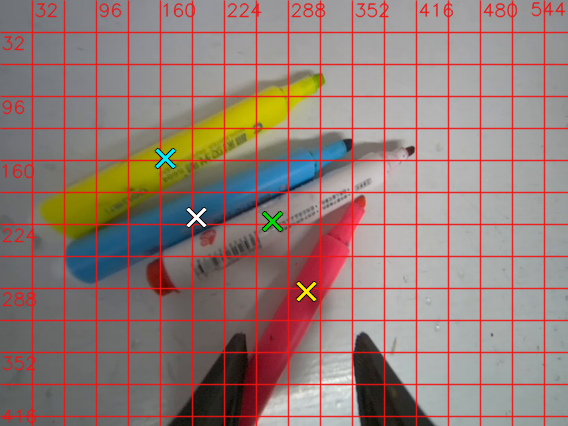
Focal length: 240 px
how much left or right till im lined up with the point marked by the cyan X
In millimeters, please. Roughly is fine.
48mm left to line up with the point marked by the cyan X.
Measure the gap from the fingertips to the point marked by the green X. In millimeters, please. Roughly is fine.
Around 47mm, I'd say.
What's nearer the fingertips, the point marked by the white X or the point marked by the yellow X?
That would be the point marked by the yellow X.
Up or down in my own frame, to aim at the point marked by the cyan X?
Shift up, then it points at the point marked by the cyan X.
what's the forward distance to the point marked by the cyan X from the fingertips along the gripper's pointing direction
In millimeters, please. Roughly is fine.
Still 27mm.
